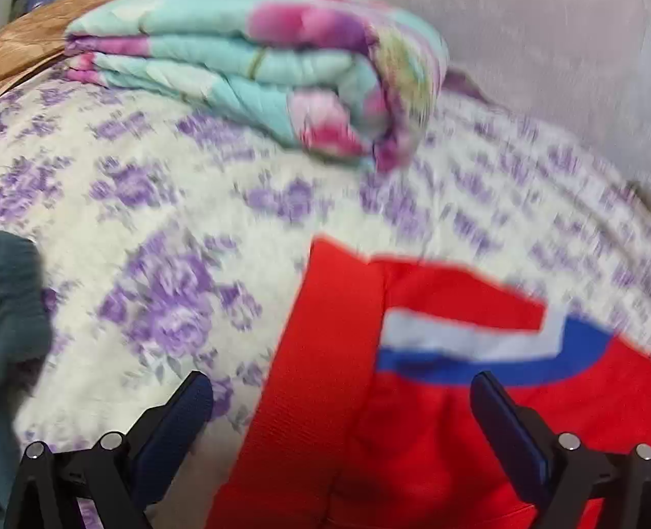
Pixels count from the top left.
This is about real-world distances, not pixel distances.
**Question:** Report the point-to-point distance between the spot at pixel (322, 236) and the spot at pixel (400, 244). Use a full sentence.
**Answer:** Going straight from the spot at pixel (322, 236) to the spot at pixel (400, 244) covers 5.3 cm.

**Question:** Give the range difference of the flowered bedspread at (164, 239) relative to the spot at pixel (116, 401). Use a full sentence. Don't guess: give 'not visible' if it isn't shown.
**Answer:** The distance from the camera to the flowered bedspread at (164, 239) exceeds that to the spot at pixel (116, 401) by 5.5 cm.

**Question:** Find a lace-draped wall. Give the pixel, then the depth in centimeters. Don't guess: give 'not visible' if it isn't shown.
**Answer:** not visible

